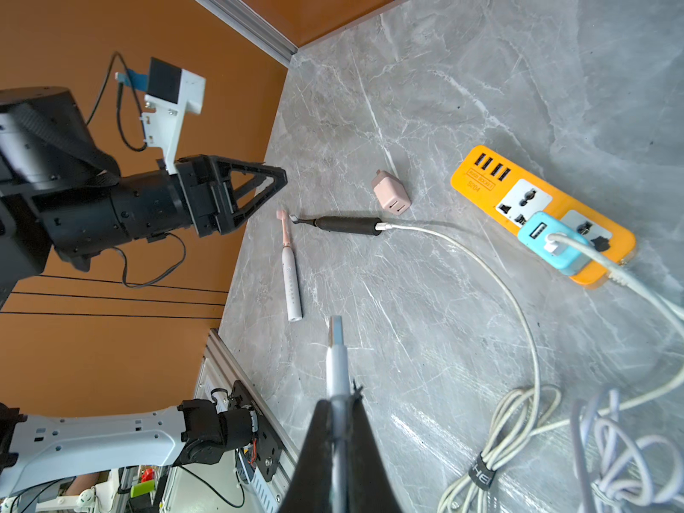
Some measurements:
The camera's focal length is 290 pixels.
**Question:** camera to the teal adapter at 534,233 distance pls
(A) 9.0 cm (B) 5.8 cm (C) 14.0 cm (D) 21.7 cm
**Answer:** D

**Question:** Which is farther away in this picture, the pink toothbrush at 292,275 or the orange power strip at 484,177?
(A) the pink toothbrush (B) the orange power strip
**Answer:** A

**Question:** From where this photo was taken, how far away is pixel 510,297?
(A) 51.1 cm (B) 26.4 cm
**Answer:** B

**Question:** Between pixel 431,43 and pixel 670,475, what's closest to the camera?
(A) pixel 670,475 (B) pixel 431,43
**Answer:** A

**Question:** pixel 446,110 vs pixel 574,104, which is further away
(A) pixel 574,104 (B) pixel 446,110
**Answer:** B

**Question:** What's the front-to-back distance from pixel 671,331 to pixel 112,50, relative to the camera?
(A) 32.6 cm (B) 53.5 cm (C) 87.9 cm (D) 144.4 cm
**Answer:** A

